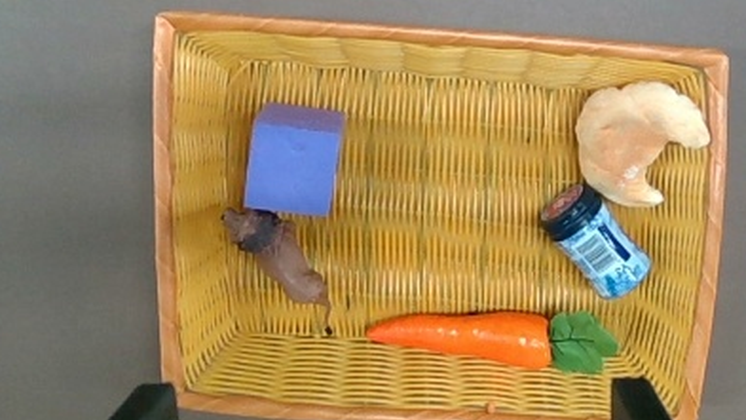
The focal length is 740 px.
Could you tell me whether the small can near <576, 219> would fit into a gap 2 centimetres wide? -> No
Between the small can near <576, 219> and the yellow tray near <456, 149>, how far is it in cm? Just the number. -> 10.5
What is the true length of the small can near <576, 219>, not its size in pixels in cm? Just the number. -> 8.7
